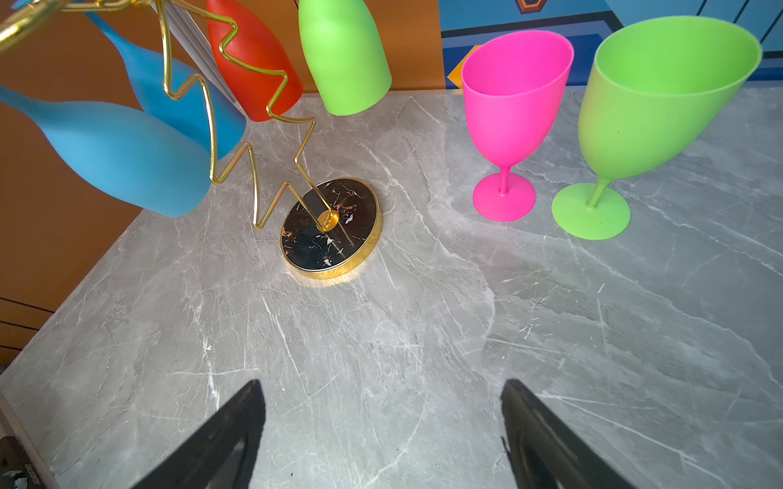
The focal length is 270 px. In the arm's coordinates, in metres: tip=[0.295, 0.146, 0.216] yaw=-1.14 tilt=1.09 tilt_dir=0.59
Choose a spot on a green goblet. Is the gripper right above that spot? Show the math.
Green goblet: pixel (673, 67)
Where the gripper would land: (443, 419)
Gap right in the picture ≈ 0.219 m
Gap up in the picture ≈ 0.209 m
Picture right, in the arm's axes = (cos(yaw), sin(yaw)) = (cos(-1.14), sin(-1.14)) = (0.418, -0.909)
Picture up, in the arm's axes = (-sin(yaw), cos(yaw)) = (0.909, 0.418)
Move = gap right * picture right + gap up * picture up = 0.219 * (0.418, -0.909) + 0.209 * (0.909, 0.418) = (0.282, -0.112) m
Goal = tip + move = (0.295, 0.146) + (0.282, -0.112) = (0.577, 0.034) m
Length of the move = sqrt(0.282^2 + (-0.112)^2) = 0.303 m
Lined up (within 0.02 m)? 0.303 >= 0.02, so no
